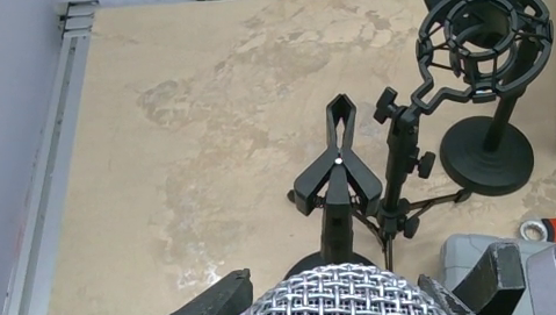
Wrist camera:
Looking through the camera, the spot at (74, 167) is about 60.2 cm away.
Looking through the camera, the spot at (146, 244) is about 53.2 cm away.
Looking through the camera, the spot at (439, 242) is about 49.9 cm away.
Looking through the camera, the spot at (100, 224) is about 55.2 cm away.
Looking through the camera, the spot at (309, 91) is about 65.1 cm away.
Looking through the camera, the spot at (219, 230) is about 53.4 cm away.
